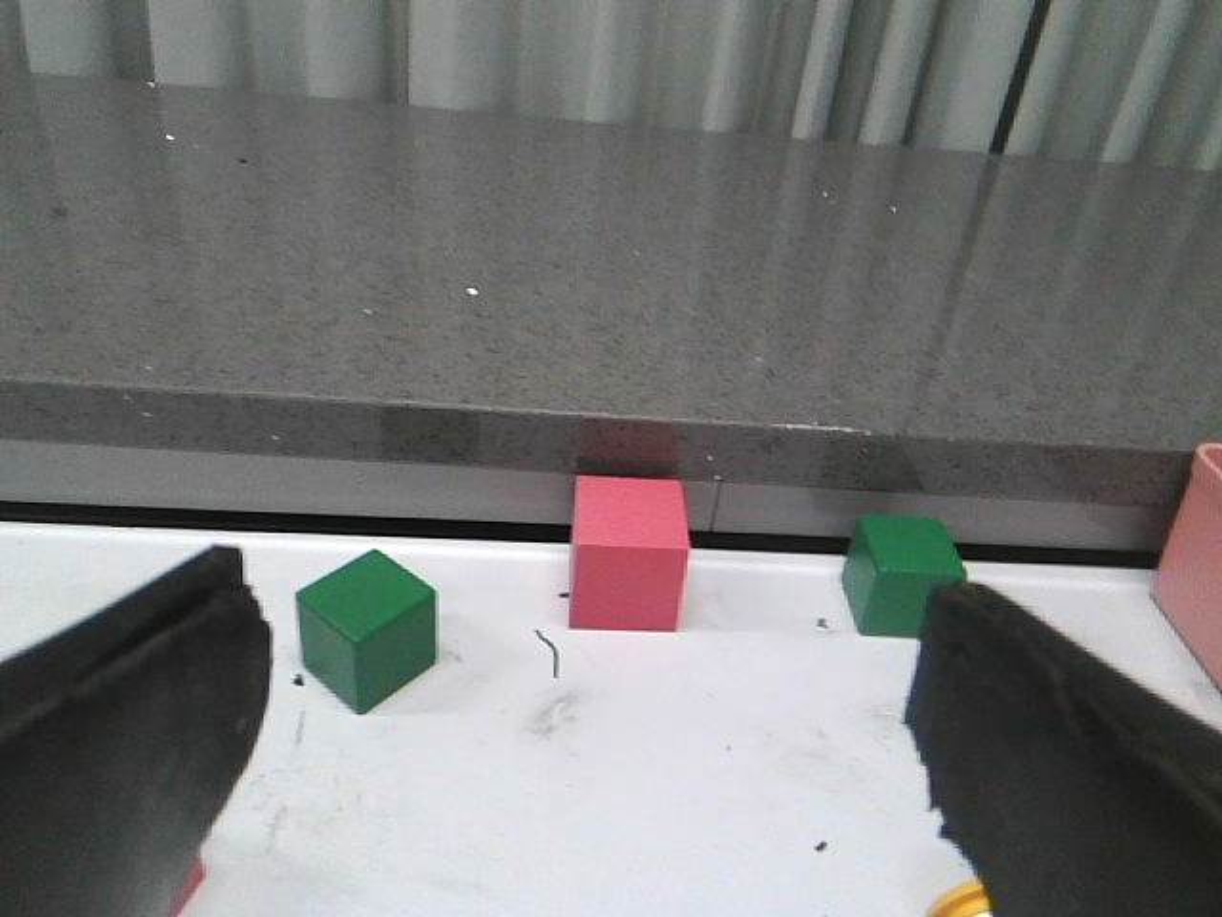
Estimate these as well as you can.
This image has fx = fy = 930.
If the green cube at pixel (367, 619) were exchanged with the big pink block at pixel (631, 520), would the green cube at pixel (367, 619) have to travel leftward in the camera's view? no
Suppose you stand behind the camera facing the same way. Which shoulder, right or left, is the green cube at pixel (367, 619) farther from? right
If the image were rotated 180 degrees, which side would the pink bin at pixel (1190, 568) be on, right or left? left
